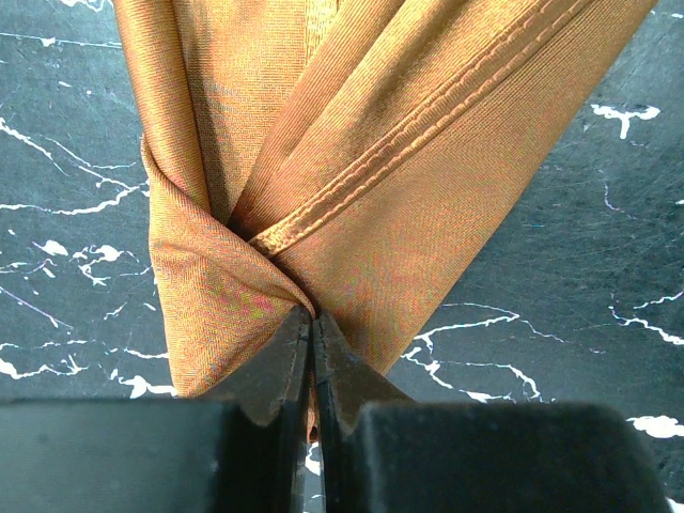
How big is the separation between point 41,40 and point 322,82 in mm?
90

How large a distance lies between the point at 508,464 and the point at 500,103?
10.4cm

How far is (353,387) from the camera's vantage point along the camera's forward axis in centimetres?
8.3

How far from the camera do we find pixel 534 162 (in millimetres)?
126

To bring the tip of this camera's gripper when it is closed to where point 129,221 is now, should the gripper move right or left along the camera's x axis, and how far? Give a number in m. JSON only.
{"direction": "left", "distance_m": 0.062}

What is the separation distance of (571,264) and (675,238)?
1.08 inches

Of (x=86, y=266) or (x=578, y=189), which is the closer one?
(x=578, y=189)

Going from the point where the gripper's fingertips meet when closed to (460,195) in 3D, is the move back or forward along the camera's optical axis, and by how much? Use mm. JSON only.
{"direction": "back", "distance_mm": 21}

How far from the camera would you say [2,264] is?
16.8cm

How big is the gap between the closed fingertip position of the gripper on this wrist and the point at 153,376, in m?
0.075

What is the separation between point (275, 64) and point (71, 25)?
65 mm

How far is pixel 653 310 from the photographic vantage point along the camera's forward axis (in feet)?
0.460

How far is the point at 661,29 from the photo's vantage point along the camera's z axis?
0.378 feet

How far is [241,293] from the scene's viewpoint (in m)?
0.135

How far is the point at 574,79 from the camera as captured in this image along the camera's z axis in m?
0.116

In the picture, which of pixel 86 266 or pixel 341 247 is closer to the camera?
pixel 341 247

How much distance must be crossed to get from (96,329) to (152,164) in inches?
3.22

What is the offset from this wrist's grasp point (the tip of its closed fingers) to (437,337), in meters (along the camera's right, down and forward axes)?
(0.041, 0.007, 0.004)

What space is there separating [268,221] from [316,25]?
0.177ft

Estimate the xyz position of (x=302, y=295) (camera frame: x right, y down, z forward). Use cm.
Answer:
(-1.1, 1.1, 13.4)

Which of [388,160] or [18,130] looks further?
[18,130]

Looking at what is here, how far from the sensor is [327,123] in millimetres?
123

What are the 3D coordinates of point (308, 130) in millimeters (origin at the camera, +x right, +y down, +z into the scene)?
(-9, -34, 126)

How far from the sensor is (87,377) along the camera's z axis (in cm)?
18.2

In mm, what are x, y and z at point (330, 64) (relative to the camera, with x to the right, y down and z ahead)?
(-3, -50, 120)
